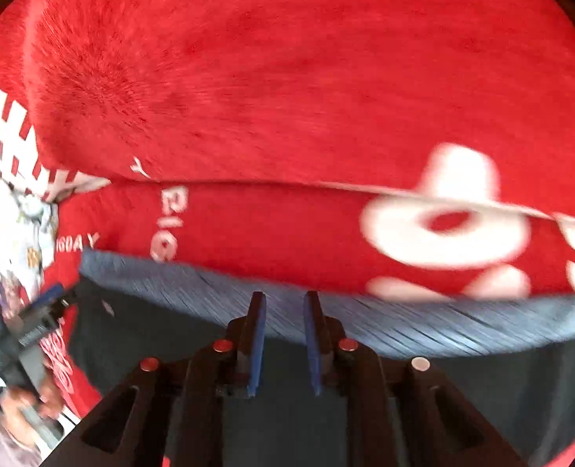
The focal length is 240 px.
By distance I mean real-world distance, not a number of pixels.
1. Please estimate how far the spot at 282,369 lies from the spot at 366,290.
Roughly 8.3 cm
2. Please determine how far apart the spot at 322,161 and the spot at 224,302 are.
Roughly 11.9 cm
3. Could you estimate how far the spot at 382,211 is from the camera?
Roughly 17.9 cm
